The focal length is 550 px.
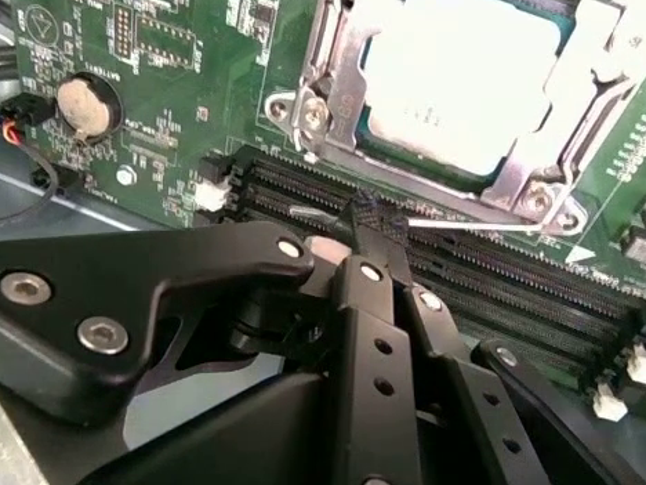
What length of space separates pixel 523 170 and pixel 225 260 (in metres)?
0.095

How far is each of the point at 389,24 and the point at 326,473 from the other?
11.6cm

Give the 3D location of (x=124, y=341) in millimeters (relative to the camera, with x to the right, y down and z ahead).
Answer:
(-26, 13, 71)

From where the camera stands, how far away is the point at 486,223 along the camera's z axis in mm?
170

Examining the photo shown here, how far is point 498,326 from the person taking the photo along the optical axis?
190mm

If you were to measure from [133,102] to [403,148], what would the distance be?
3.71 inches

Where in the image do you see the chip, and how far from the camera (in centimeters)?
(464, 75), 14.3 centimeters

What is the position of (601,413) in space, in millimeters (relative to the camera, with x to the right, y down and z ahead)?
(91, 56, 176)

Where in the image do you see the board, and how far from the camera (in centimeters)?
(162, 82), 18.0 centimeters

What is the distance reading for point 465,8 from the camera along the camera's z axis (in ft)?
0.443

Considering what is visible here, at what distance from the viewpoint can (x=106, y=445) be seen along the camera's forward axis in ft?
0.224

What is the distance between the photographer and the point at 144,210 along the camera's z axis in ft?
0.698

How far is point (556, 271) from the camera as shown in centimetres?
17.3

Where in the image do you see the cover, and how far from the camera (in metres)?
(333, 55), 0.153 metres

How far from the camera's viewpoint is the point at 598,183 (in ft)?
0.510

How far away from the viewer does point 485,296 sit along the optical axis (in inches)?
7.31

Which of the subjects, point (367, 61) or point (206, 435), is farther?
point (367, 61)

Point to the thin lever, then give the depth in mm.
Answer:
(478, 227), 171 mm

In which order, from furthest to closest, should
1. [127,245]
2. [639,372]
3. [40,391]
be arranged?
[639,372] → [127,245] → [40,391]

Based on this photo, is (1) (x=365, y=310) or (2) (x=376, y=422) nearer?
(2) (x=376, y=422)

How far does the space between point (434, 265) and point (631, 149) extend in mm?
67
